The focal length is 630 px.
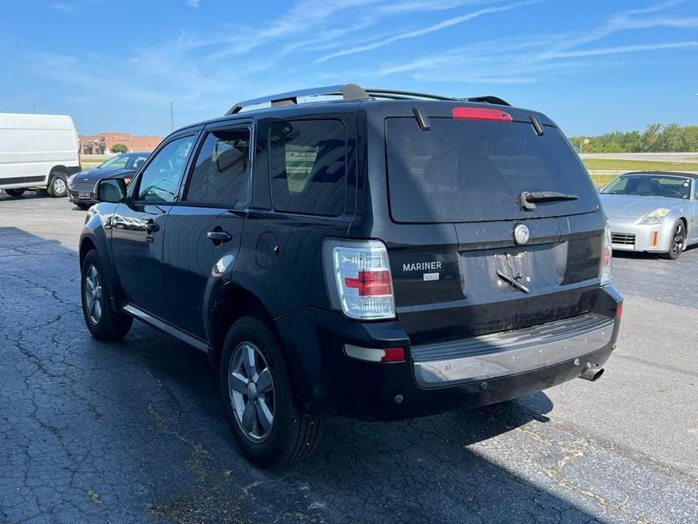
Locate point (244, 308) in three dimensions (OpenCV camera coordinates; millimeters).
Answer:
(-576, 257, 3512)

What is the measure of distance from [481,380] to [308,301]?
893 millimetres

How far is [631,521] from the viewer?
2961mm

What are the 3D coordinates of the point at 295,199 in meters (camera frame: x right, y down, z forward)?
(-0.28, -0.32, 3.27)

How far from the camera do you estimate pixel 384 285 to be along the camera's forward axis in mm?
2832

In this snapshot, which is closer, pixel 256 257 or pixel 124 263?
pixel 256 257

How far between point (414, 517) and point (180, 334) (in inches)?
82.8

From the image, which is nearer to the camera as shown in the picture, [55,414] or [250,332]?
[250,332]

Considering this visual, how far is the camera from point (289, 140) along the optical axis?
11.2ft

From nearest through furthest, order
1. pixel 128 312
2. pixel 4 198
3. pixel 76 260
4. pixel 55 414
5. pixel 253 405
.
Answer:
pixel 253 405, pixel 55 414, pixel 128 312, pixel 76 260, pixel 4 198

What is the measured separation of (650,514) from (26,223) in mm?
15139

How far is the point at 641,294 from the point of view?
791 centimetres

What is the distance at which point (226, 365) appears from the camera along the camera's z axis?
363 cm

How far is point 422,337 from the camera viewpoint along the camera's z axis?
294 centimetres

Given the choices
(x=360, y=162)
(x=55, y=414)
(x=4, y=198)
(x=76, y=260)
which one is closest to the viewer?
(x=360, y=162)

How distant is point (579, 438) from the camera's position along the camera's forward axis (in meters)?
3.84

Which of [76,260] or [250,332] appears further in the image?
[76,260]

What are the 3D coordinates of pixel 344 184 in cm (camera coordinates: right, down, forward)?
(-2, -36, 298)

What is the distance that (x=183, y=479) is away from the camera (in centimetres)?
329

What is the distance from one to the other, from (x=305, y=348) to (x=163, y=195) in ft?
7.40

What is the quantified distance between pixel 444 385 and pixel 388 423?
1271mm

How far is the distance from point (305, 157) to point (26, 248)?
370 inches

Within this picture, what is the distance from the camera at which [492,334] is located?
318 centimetres
